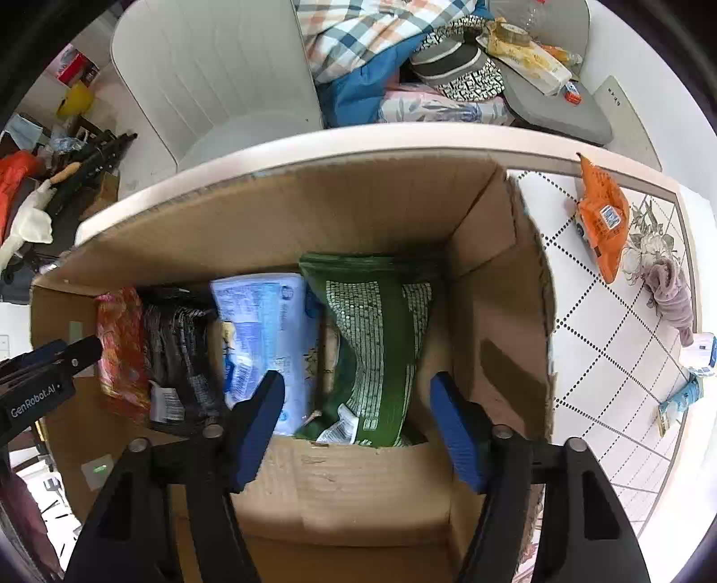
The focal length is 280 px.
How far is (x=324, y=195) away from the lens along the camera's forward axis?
9.4 centimetres

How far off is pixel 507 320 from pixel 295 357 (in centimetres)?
10.9

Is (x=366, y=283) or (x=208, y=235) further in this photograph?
(x=366, y=283)

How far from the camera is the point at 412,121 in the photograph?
62.3 cm

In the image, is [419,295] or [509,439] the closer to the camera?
[509,439]

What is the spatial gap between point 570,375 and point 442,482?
13.7 centimetres

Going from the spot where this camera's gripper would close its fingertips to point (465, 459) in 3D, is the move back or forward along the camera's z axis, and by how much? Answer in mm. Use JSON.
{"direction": "back", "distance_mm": 58}

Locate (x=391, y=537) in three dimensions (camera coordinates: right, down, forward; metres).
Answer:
(0.029, 0.194, 0.167)

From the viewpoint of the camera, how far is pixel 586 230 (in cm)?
15.1

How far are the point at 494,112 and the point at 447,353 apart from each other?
756 mm

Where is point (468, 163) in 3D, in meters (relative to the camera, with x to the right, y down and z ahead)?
(0.037, -0.046, 0.078)

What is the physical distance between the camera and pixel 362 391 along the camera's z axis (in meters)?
0.13

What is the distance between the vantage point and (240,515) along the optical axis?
180 millimetres

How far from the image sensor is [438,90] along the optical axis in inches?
21.81

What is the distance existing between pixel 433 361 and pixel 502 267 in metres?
0.10

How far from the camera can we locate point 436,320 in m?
0.18

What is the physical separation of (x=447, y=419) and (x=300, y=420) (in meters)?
0.09

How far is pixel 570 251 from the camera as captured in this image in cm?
17.9

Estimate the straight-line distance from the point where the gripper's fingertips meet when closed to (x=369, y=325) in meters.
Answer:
0.03

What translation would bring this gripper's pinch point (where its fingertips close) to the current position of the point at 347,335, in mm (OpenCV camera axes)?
(-5, -21, 5)

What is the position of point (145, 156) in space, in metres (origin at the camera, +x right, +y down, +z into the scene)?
(-1.035, -0.726, 0.910)

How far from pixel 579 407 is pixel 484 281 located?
0.18 meters

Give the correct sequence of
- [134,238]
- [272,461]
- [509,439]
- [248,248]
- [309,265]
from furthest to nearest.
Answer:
[272,461]
[309,265]
[248,248]
[134,238]
[509,439]

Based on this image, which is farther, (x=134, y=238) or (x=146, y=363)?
(x=146, y=363)

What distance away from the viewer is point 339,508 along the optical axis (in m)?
0.17

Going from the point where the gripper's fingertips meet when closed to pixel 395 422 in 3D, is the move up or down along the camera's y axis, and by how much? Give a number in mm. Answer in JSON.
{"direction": "down", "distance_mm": 22}

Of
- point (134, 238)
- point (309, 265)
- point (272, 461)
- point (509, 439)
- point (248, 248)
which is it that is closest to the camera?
point (509, 439)
